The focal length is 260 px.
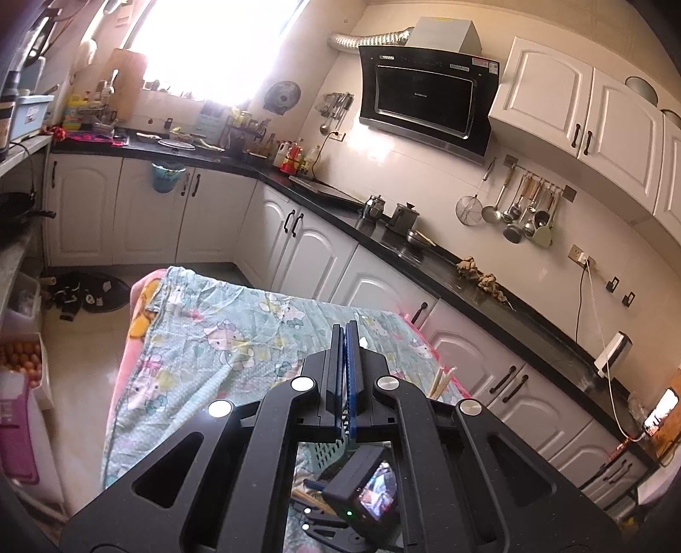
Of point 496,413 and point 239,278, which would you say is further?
point 239,278

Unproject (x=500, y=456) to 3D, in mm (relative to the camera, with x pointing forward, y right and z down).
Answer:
(48, 44, 51)

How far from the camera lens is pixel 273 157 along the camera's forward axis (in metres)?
1.830

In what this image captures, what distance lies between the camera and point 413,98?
48.30 inches

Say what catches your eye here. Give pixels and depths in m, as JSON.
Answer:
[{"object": "basket", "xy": [324, 455], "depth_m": 0.293}]

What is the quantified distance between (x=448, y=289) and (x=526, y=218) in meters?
0.706

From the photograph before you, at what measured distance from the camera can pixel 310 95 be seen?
1848mm

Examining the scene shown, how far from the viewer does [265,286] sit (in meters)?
1.479

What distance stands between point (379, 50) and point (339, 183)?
3.216 feet

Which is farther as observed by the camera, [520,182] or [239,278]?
[239,278]

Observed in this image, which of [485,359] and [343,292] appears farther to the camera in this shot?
[343,292]

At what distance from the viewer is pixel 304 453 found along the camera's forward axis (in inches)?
12.89

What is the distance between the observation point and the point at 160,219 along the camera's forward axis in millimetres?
1137

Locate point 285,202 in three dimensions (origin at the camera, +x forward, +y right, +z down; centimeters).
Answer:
(132.4, -28.6, -36.1)

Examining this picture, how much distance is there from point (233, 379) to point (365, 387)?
0.393 meters

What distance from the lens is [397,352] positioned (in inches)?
26.95

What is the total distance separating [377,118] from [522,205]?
1.024m

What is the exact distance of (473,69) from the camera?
33.46 inches
